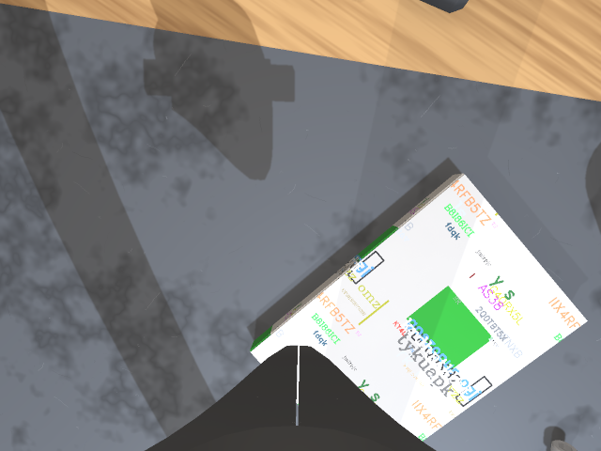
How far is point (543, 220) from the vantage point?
0.212 meters

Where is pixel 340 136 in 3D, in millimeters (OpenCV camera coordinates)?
(29, -63, 214)

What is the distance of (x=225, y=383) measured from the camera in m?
0.238

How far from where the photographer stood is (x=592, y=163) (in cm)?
20.7

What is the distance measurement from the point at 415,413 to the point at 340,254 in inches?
4.98

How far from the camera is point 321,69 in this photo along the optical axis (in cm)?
21.0

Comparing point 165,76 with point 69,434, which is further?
point 69,434

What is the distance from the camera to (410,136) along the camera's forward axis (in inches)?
8.32

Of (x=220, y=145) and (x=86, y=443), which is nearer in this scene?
(x=220, y=145)

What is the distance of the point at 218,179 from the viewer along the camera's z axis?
8.71 inches

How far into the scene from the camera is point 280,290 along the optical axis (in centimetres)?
22.8

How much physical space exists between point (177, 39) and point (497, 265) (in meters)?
0.272

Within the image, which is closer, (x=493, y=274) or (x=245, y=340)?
(x=493, y=274)

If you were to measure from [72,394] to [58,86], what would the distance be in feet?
0.794

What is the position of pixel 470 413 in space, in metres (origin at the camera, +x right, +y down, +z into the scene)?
(0.130, 0.145, 0.230)

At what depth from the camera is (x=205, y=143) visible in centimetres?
21.9

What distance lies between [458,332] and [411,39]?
0.670ft
